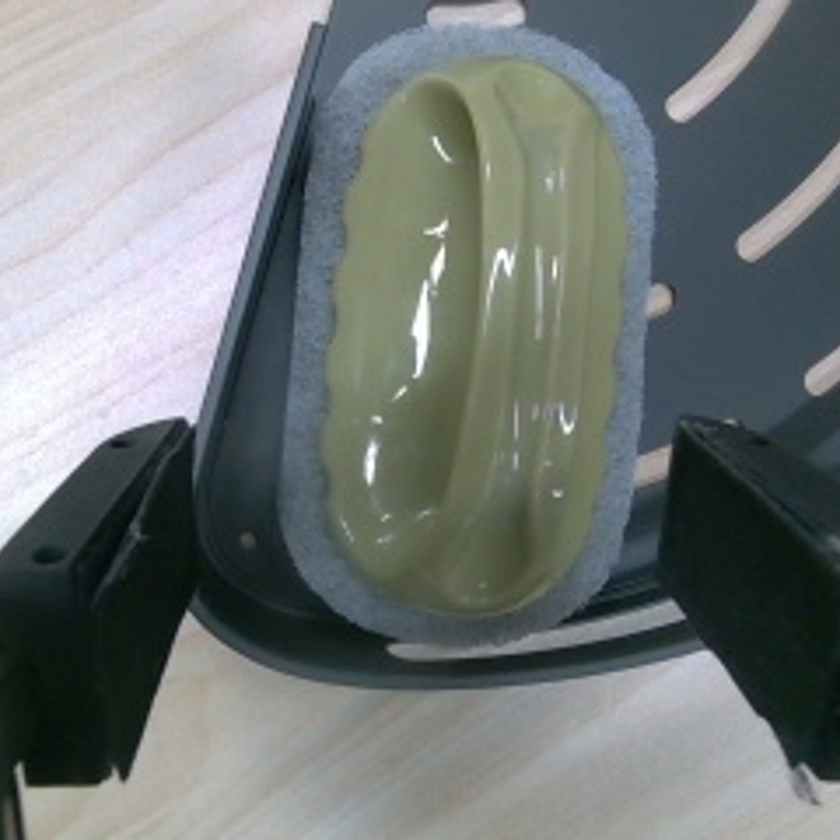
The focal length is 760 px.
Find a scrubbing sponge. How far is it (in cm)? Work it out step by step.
Pixel: (390, 607)
Endpoints: (294, 321), (643, 350)
Size in the image = √((643 - 294)² + (350 - 321)²) = 350 px
True size ≈ 7.6 cm
Distance from the camera = focal length · true size / size in the image = 760 · 7.6 / 350 = 16.5 cm
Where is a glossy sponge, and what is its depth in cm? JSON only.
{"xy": [463, 414], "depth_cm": 14.4}
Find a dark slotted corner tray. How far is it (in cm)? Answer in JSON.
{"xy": [761, 316], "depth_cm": 19.8}
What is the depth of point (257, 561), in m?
0.183
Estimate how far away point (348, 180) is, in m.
0.158
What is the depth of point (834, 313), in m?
0.201
